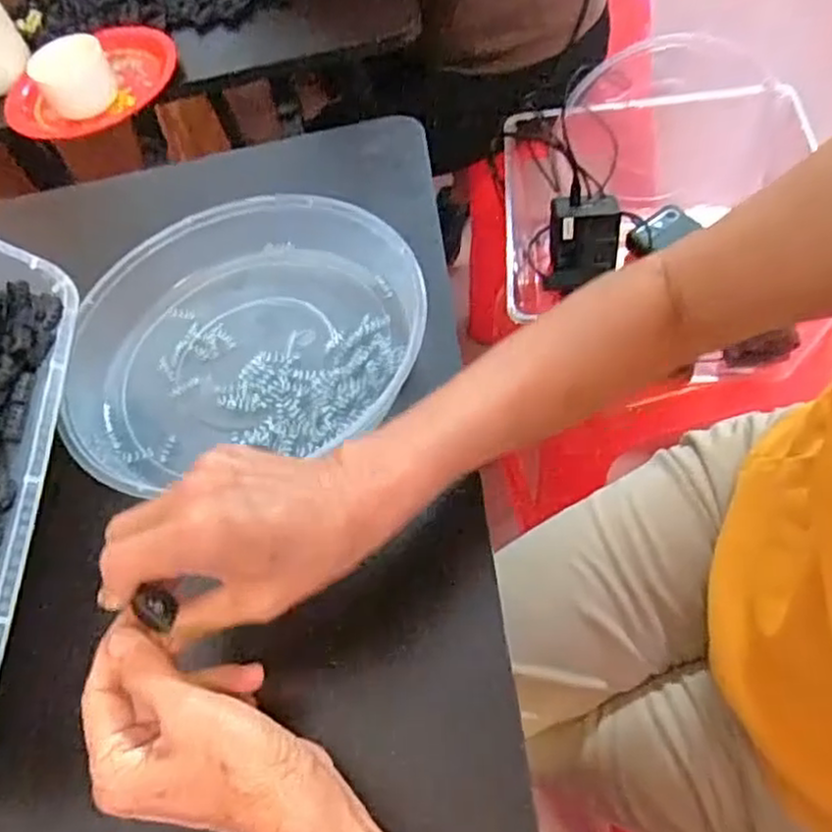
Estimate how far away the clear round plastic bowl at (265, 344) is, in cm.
48.0
